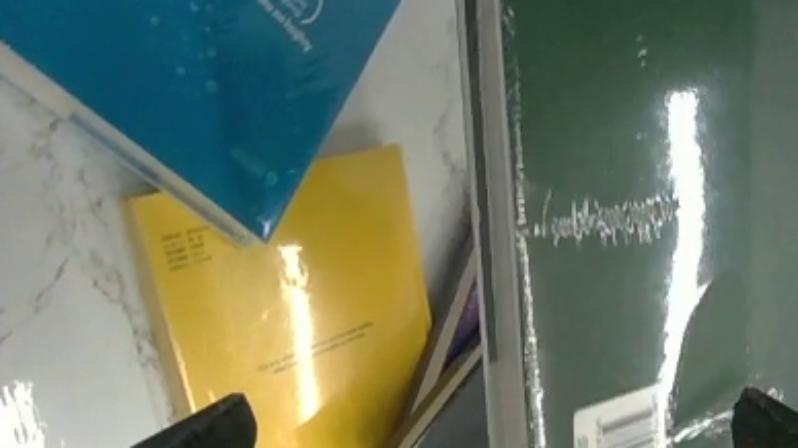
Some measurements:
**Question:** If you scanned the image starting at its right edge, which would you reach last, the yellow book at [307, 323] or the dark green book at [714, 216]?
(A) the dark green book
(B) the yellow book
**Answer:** B

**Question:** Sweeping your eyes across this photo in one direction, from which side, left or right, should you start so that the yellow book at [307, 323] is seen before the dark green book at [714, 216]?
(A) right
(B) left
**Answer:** B

